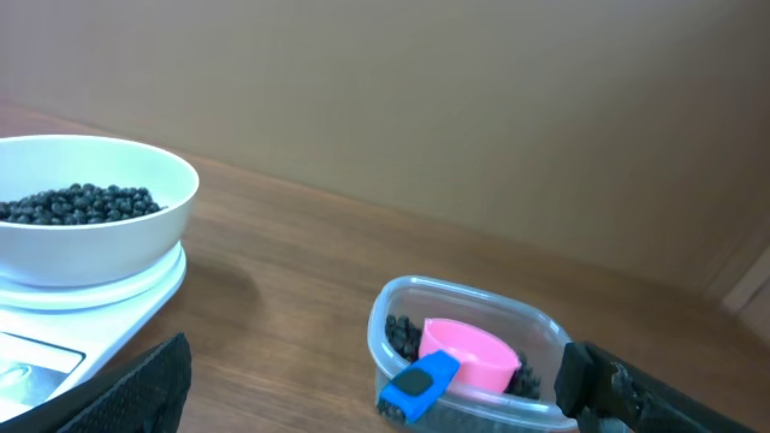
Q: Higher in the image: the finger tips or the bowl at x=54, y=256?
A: The bowl at x=54, y=256
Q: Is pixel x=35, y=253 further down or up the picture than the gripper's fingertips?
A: Up
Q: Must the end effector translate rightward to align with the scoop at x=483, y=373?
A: Yes
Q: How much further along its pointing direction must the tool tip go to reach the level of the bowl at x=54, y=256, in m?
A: 0.140
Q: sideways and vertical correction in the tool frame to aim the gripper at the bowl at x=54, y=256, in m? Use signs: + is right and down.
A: [-0.209, +0.055]
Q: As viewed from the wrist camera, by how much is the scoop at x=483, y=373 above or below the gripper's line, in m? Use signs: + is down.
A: +0.136
